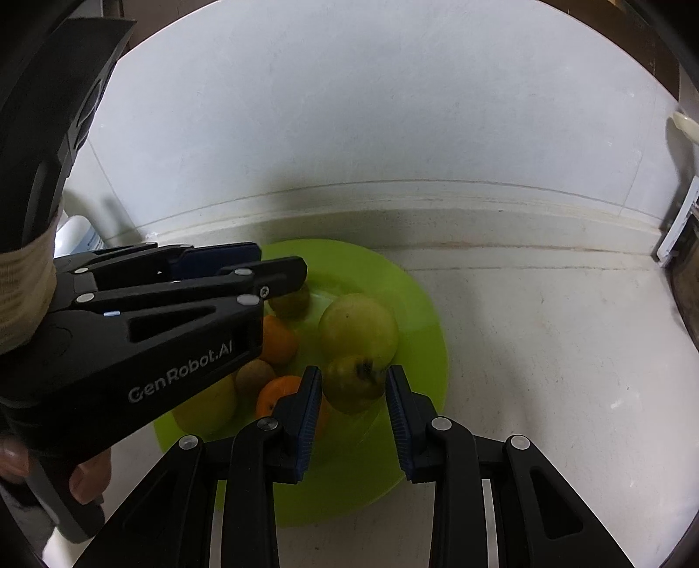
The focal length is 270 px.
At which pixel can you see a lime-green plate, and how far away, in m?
(433, 341), 0.163 m

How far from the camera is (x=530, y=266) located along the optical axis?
0.715ft

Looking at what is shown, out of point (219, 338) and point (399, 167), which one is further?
point (399, 167)

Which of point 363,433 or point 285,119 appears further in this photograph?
point 285,119

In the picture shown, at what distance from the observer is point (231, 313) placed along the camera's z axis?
0.070 m

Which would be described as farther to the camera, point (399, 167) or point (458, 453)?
point (399, 167)

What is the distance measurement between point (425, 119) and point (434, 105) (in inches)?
0.56

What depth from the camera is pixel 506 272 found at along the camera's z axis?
0.216 metres

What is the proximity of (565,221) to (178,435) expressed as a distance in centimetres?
38.1

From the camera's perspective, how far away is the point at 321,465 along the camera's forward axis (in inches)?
5.16

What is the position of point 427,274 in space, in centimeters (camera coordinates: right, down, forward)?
(6.3, -2.2, 22.3)

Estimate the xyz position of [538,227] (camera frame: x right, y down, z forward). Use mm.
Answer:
(182, -72, 214)

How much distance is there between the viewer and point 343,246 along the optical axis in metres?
0.223

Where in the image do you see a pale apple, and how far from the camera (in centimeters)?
[358,332], 14.1 centimeters

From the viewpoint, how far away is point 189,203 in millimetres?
217

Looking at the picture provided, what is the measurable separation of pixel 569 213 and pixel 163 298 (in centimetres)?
31.7

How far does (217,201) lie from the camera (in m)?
0.218

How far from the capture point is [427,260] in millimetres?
232

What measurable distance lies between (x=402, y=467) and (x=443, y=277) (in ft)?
0.568
